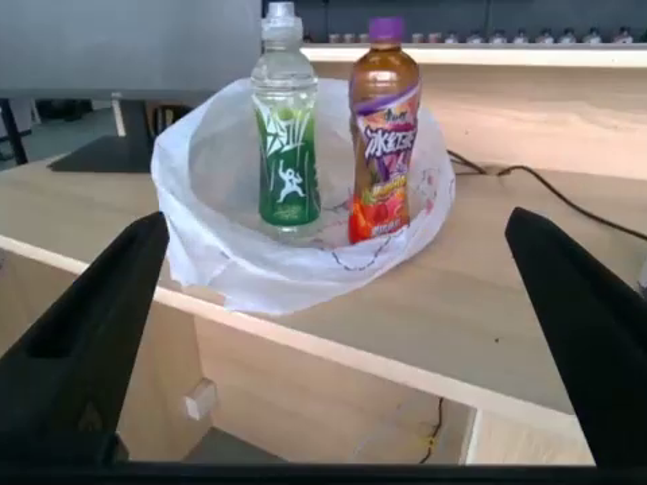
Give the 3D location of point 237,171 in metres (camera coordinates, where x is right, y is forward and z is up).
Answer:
(-0.105, 0.541, 0.087)

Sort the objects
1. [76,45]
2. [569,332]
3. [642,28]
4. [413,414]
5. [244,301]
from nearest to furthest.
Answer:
1. [569,332]
2. [244,301]
3. [76,45]
4. [413,414]
5. [642,28]

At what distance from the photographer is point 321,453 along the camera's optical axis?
1298 millimetres

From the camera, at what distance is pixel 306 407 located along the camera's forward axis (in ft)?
4.05

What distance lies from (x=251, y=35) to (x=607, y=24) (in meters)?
1.68

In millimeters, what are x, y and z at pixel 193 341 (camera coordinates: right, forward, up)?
(-364, 1229, -277)

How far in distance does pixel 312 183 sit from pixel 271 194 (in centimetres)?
4.5

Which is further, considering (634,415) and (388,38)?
(388,38)

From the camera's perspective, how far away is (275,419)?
1334 millimetres

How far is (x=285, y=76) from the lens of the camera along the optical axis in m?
0.41

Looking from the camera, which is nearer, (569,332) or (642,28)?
(569,332)

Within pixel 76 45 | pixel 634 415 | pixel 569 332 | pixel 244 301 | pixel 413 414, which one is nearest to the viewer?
pixel 634 415

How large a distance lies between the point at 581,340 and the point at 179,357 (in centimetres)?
122.2

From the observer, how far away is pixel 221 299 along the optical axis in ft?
1.24

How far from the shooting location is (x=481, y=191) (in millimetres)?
611

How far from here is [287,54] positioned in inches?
16.37

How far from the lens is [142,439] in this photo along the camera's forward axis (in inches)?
44.33

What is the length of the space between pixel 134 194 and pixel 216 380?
862mm

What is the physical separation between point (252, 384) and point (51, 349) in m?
1.28

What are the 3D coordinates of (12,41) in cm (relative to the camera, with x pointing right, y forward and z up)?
(-54.6, 75.5, 35.5)

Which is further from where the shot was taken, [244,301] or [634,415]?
[244,301]

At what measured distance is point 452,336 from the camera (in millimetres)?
350

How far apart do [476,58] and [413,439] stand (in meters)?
0.89
